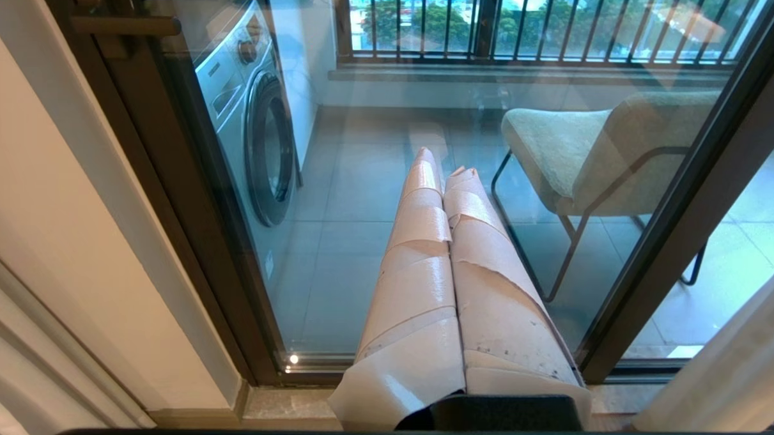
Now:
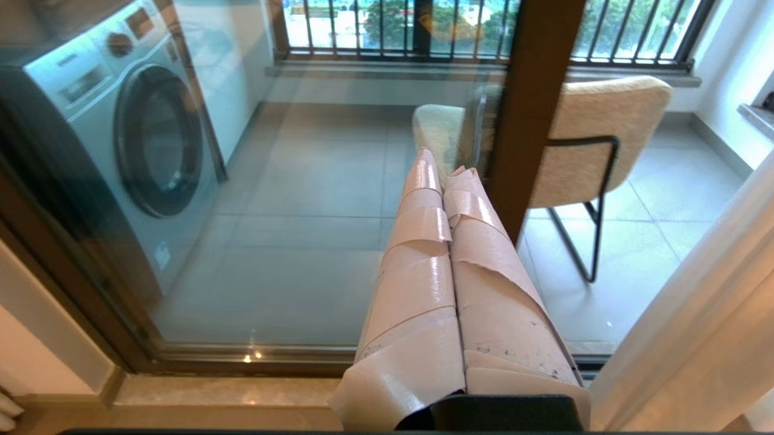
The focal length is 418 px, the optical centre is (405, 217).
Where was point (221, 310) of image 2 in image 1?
[338, 317]
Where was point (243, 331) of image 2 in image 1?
[356, 337]
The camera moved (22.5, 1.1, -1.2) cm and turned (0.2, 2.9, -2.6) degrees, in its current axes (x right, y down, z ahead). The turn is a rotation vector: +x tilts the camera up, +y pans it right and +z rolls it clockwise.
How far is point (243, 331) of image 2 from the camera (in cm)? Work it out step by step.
Same point in image 1: (356, 337)
Lens distortion: small
Without the rotation = (356, 337) rotated by (-0.2, -2.9, 2.6) degrees = (329, 337)
Disparity in x = 329 − 243 = 86 px
Pixels from centre = 329 − 405 = -76 px
Depth = (focal length × move right − pixels from centre × move ahead) / disparity = (418 × 22.5 − (-76) × (-1.2)) / 86 = (9405 − 91.2) / 86 = 9313.8 / 86 = 108.3 cm
